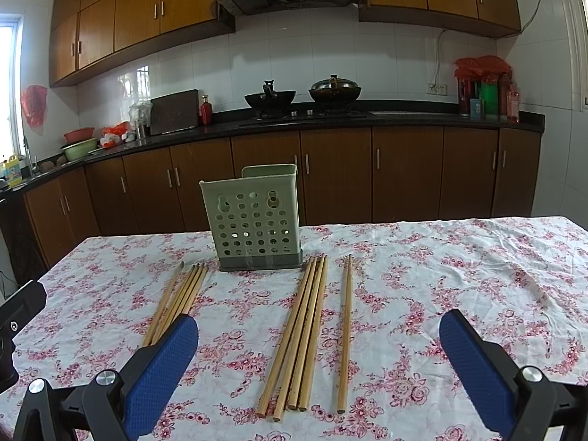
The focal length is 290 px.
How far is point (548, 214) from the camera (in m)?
1.395
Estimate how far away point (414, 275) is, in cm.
38.4
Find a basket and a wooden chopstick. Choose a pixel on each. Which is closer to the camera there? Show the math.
Basket: at (253, 211), depth: about 37.5 cm
Wooden chopstick: at (273, 374), depth: about 24.2 cm
Depths: 24.2 < 37.5
Closer: wooden chopstick
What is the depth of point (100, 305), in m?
0.326
